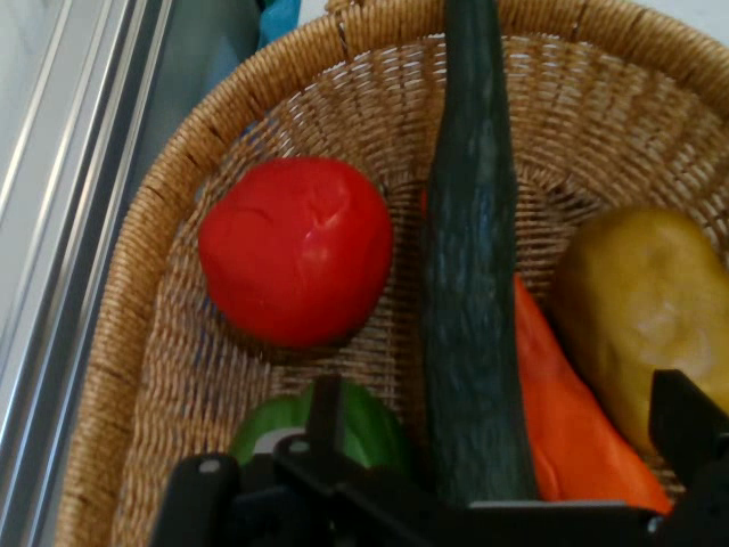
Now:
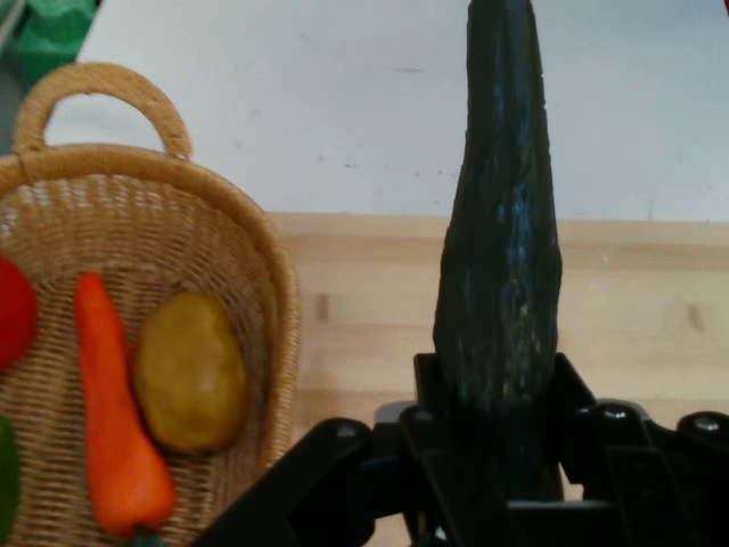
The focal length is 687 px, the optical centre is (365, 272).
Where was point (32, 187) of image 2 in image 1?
[351, 63]
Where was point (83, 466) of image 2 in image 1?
hidden
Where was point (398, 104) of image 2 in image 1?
out of view
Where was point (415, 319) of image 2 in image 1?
out of view
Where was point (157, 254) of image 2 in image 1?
[519, 146]
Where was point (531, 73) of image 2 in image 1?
out of view
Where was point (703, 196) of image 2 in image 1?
out of view
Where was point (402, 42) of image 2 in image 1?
out of view
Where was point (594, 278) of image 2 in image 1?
out of view
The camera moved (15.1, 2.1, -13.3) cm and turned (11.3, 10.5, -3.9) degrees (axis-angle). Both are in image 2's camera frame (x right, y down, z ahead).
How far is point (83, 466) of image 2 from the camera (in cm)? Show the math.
Match in image 1: hidden, so can't triangulate
Depth ≈ 39.2 cm
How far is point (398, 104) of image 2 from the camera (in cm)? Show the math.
Match in image 1: out of view, so can't triangulate
Depth ≈ 58.9 cm
